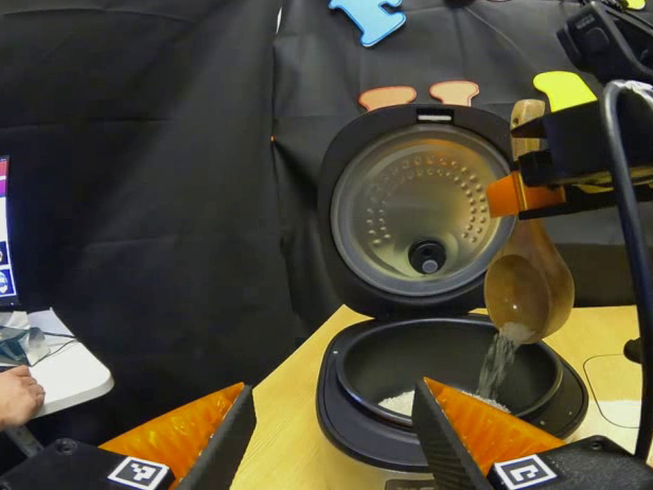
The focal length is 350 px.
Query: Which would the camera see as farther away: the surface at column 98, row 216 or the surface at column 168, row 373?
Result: Of the two, the surface at column 98, row 216 and the surface at column 168, row 373, the farther is the surface at column 168, row 373.
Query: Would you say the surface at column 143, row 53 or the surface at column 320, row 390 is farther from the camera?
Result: Out of the surface at column 143, row 53 and the surface at column 320, row 390, the one further from the camera is the surface at column 143, row 53.
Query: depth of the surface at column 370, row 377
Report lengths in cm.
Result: The camera depth at the surface at column 370, row 377 is 30.0 cm.
